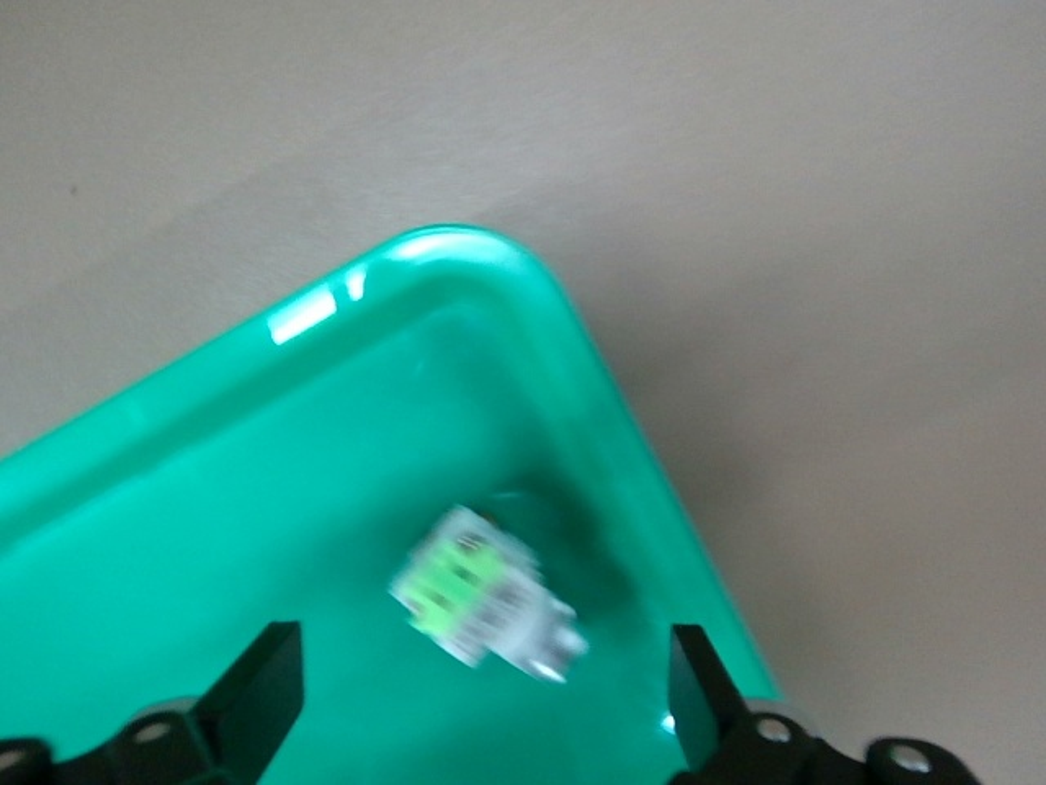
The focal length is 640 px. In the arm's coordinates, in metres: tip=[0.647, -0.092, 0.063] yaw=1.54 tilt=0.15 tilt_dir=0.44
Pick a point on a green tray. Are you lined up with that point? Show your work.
Green tray: pixel (259, 483)
Spot straight below the gripper: (487, 566)
Gap right in the picture ~ -0.080 m
Gap up in the picture ~ 0.021 m
Picture right, in the arm's axes = (cos(yaw), sin(yaw)) = (cos(1.54), sin(1.54)) = (0.031, 1.000)
Picture up, in the arm's axes = (-sin(yaw), cos(yaw)) = (-1.000, 0.031)
Move = gap right * picture right + gap up * picture up = -0.080 * (0.031, 1.000) + 0.021 * (-1.000, 0.031) = (-0.023, -0.079) m
Target = tip + move = (0.647, -0.092) + (-0.023, -0.079) = (0.624, -0.171) m
Distance to move = sqrt((-0.023)**2 + (-0.079)**2) = 0.082 m
Lined up (within 0.02 m)? 0.082 >= 0.02, so no
